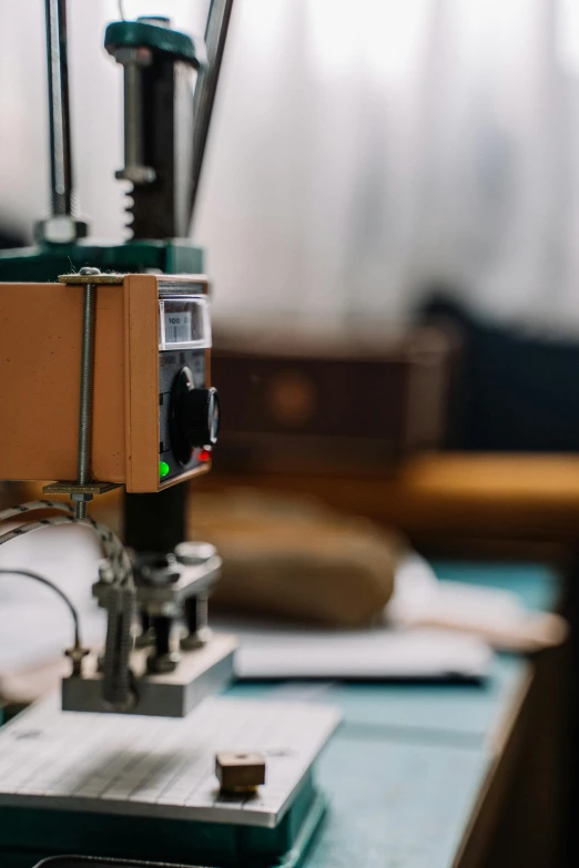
Work out how far the beige blurred object is from the camera's viewpoint. Round it. Answer: 5 feet
Measure the black round dial near 192,416 to the beige blurred object near 297,558, straight line. Round it. Answer: 2 feet
Find the distance between the dark blurred box near 329,400 and the camera. Round it. Answer: 6 feet
